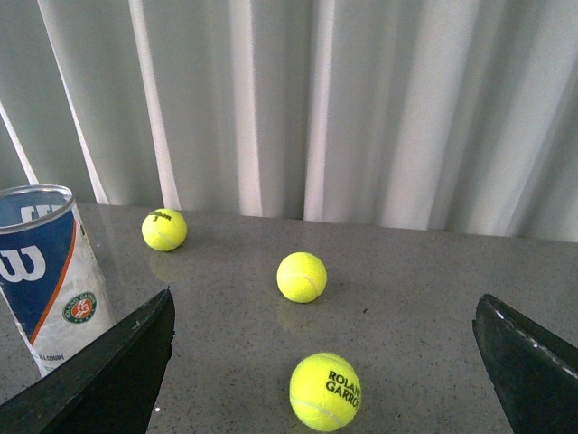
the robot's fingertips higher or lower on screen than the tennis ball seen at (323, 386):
higher
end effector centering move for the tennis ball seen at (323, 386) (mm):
21 right; 208 down
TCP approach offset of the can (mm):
130
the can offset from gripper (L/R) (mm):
186 left
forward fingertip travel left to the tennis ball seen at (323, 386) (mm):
120
